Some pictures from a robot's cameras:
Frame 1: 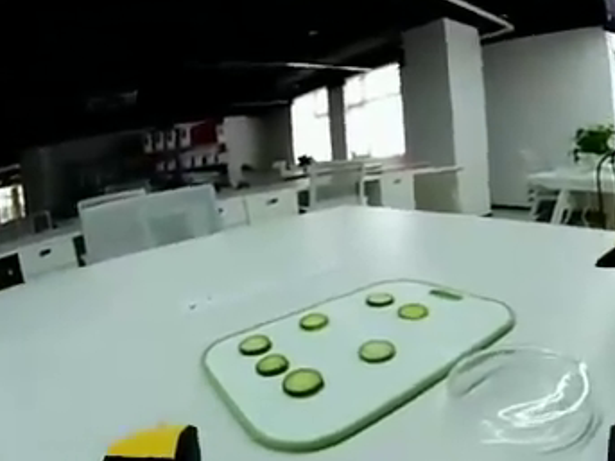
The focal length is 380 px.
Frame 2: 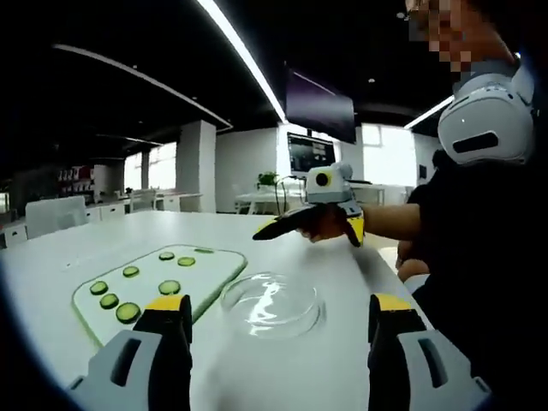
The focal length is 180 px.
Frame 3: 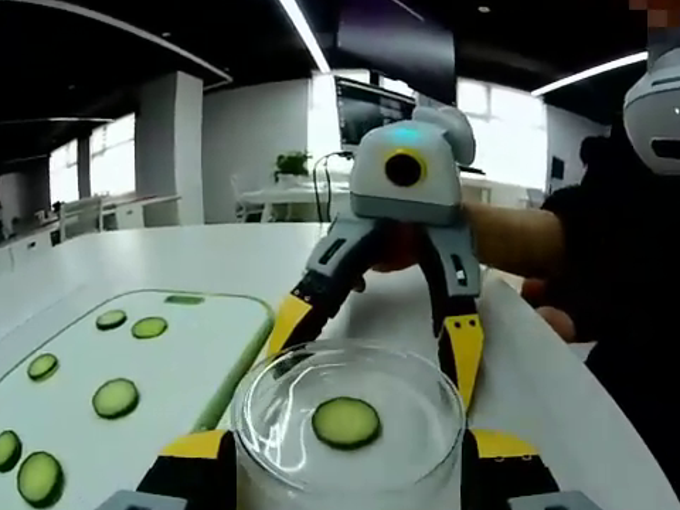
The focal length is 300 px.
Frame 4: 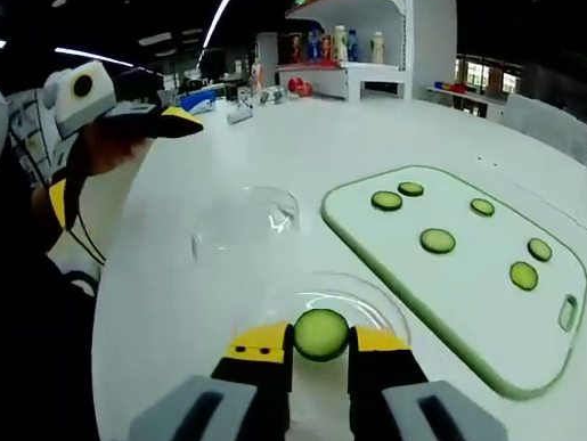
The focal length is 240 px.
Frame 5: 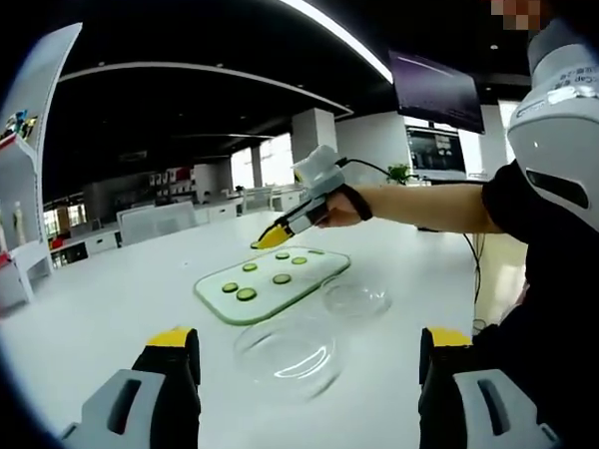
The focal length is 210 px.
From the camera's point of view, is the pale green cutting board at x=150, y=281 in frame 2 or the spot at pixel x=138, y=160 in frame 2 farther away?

spot at pixel x=138, y=160 in frame 2

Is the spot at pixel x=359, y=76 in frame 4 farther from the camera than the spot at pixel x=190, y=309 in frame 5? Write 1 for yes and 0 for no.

1

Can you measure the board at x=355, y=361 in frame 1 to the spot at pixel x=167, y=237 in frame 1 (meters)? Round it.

1.0

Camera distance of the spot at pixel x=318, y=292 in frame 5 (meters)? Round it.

0.3

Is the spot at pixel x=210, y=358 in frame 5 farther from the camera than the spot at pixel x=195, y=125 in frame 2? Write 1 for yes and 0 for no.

0

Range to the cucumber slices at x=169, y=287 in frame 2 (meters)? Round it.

0.2

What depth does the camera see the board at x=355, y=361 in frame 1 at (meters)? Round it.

0.3

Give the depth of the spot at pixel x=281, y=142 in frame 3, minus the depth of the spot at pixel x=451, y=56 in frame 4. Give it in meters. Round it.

2.3

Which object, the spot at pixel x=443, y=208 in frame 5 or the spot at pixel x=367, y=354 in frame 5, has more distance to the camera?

spot at pixel x=443, y=208 in frame 5

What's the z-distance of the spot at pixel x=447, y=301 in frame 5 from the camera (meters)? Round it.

0.2

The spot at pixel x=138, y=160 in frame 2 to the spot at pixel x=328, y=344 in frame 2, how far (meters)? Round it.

7.1

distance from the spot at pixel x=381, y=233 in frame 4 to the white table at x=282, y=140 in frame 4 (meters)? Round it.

0.3

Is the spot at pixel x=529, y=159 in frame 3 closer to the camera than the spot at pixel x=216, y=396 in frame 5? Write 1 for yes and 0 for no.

0

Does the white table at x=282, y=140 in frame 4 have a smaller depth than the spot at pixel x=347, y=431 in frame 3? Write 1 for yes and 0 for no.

0

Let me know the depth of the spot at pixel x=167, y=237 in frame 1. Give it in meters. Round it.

1.1

